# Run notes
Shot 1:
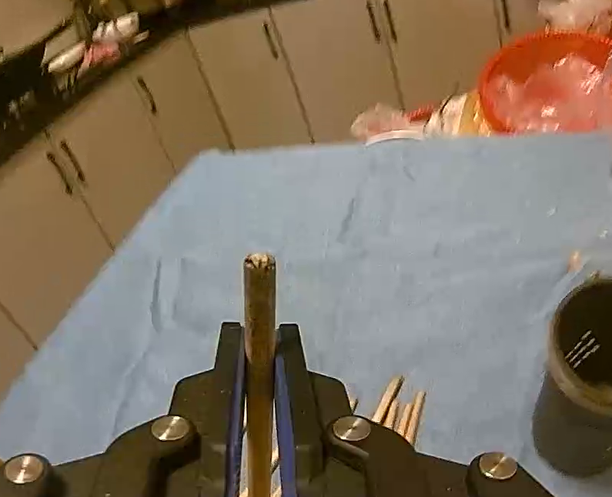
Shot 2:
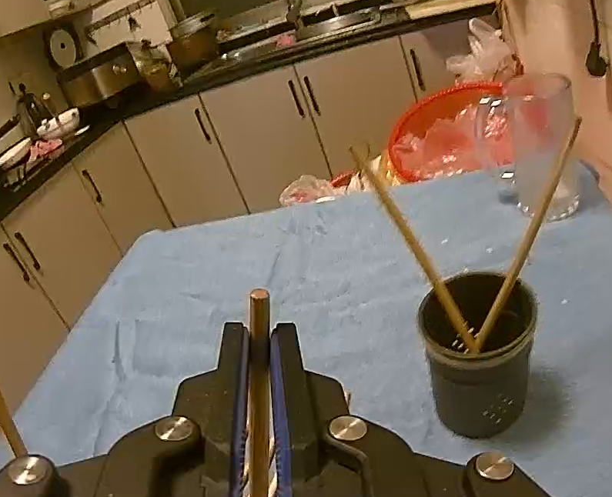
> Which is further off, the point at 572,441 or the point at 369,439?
point at 572,441
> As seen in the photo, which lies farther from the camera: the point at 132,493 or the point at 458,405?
point at 458,405
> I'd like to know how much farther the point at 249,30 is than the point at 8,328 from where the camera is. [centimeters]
87.9
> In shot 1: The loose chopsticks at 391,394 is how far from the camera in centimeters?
32.0
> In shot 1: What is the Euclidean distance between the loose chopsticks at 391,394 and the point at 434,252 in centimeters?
14.9
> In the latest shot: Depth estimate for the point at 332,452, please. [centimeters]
8.0
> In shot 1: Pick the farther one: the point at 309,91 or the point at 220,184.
point at 309,91
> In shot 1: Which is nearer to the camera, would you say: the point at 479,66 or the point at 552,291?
point at 552,291
